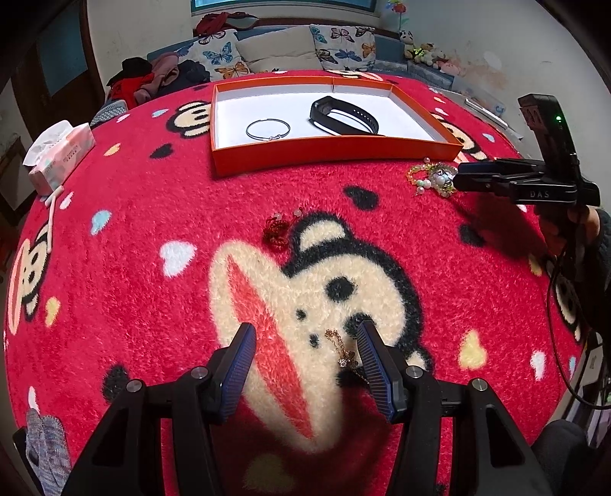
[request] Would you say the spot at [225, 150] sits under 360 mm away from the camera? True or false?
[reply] True
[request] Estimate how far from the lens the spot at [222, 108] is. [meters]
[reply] 0.255
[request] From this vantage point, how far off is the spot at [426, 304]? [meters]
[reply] 0.149
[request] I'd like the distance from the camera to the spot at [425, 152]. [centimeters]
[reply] 22.9
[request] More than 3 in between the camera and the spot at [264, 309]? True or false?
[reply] True
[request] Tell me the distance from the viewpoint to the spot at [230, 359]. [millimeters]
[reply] 86
